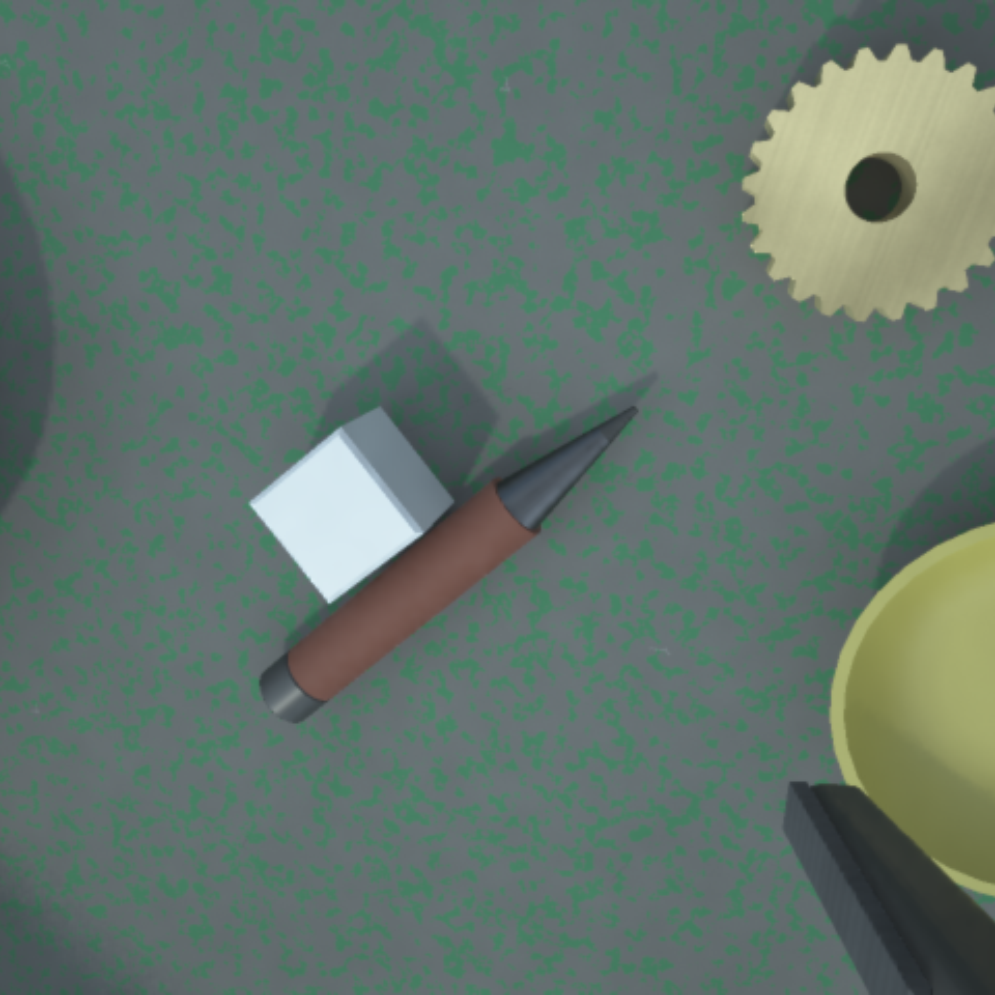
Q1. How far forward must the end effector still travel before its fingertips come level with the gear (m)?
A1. That'd be 0.115m.

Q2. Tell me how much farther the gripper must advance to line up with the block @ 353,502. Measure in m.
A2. 0.132m.

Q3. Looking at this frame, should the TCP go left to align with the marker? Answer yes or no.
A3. no

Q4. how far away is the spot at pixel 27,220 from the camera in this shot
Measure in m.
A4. I'd say 0.282m.

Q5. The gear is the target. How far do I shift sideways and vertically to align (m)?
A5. Move 0.114m to the right and 0.070m up to align with the gear.

